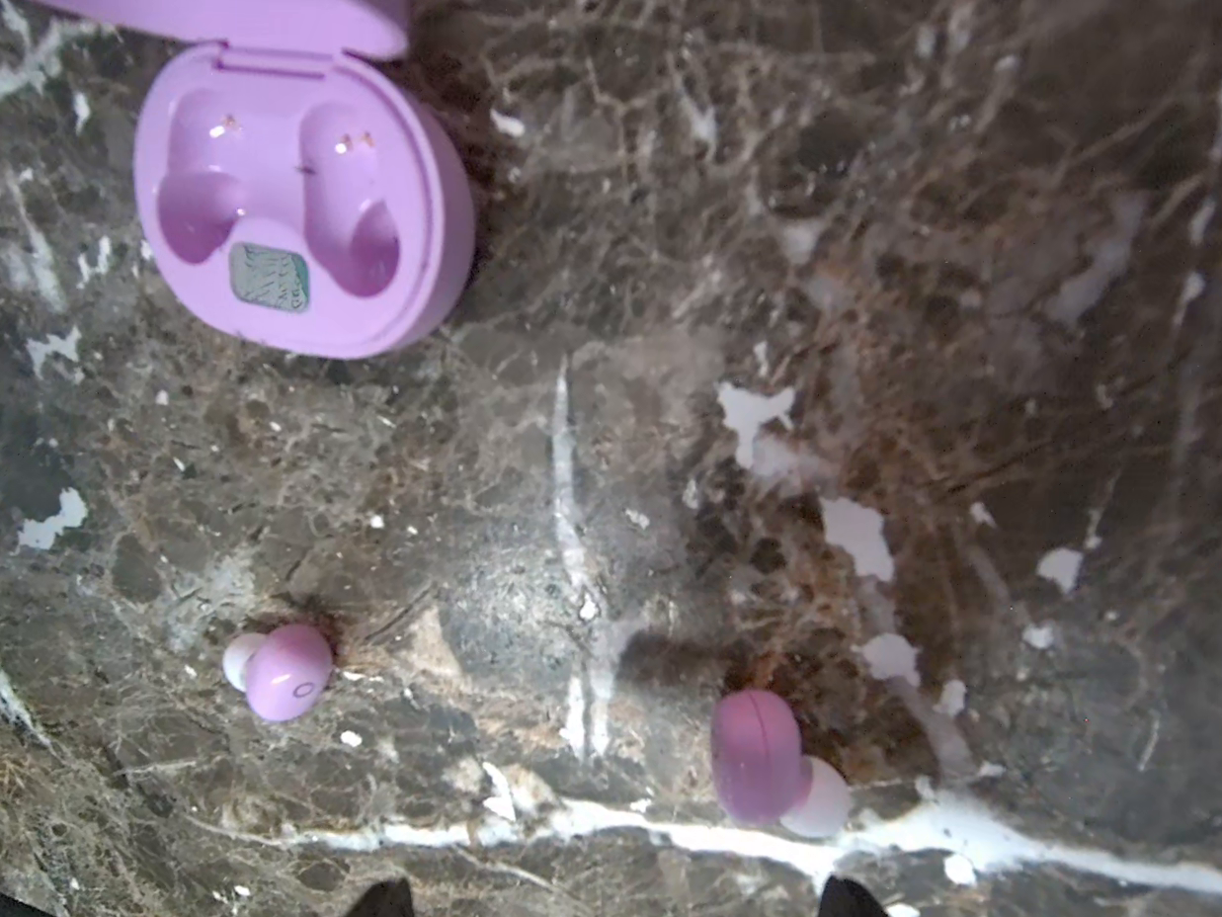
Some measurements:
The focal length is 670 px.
Q: If the camera stays put, does the lilac charging case at pixel 303,197 need to go right or left to end up horizontally centred?
A: right
Q: Left or right: in which direction does the lilac earbud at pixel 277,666 need to move to be horizontally centred, with the camera kept still?
A: right
Q: Is the width of the lilac earbud shorter than 0.011 m? Yes or no?
A: no
